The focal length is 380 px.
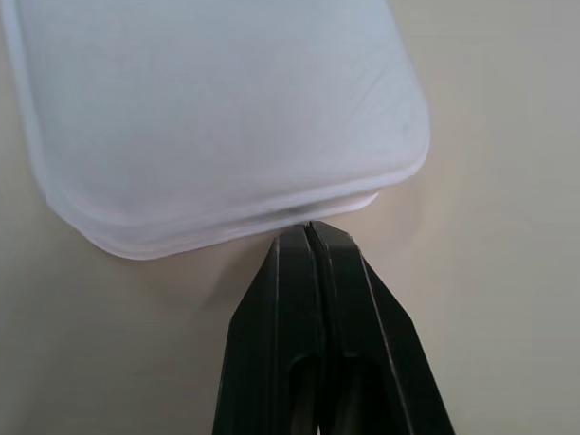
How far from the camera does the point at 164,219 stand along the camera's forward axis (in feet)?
0.259

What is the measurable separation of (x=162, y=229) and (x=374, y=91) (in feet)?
0.206

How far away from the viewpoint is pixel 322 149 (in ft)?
0.294

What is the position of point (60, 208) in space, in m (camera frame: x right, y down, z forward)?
(-0.048, -0.002, 0.077)

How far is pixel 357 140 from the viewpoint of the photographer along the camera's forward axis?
0.305 ft

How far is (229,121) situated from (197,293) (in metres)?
0.042

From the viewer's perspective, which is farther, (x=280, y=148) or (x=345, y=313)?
(x=280, y=148)

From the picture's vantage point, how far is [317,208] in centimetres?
9.2

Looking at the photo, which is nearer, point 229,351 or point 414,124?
point 229,351

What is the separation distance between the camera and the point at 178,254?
0.093m

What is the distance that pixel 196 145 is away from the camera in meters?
0.083

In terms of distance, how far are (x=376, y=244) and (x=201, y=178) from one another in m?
0.050

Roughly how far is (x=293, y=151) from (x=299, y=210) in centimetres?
1.4

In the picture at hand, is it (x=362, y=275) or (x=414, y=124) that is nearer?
(x=362, y=275)

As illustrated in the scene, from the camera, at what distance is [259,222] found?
88mm

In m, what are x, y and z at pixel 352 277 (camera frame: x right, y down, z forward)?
(0.011, 0.011, 0.067)

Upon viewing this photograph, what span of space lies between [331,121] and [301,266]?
4.1cm

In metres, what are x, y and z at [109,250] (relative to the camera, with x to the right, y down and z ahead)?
(-0.043, 0.008, 0.088)

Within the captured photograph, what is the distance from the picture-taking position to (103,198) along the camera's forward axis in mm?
77

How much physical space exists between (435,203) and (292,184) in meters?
0.049

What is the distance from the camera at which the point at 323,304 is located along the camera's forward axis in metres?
0.063
